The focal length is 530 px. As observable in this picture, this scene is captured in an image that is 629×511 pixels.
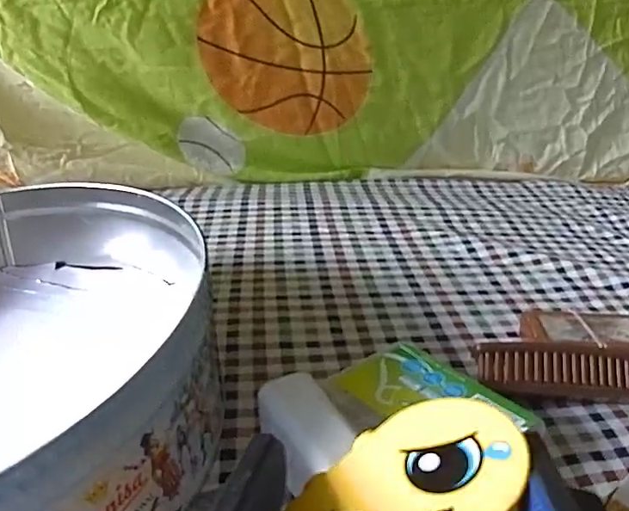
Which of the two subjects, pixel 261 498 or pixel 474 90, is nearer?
pixel 261 498

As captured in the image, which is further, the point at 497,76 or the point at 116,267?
the point at 497,76

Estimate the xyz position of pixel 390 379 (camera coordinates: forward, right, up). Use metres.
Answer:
(0.200, 0.029, -0.049)

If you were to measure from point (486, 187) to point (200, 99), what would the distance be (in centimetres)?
29.1

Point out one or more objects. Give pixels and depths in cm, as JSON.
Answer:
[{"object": "open round cookie tin", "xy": [109, 499], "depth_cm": 13.1}, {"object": "basketball-print sheet", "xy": [281, 60], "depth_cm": 43.6}, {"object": "green box", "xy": [410, 387], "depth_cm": 19.6}, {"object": "brown comb", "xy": [570, 370], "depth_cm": 21.7}]

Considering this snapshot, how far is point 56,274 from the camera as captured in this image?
1.034ft

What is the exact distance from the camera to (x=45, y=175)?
0.46m

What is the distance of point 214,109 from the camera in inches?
17.86

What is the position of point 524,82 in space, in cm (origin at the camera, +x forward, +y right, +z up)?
(47.8, 20.3, 17.9)

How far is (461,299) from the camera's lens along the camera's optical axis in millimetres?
310

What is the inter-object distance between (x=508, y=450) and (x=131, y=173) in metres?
0.46

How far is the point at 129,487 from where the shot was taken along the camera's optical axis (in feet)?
0.45

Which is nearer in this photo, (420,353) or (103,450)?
(103,450)

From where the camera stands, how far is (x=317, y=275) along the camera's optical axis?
337 millimetres

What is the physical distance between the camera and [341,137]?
0.48 metres

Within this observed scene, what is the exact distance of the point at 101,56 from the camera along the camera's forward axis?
1.338ft

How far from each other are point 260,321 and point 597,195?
15.75 inches

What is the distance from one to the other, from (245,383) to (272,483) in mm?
138
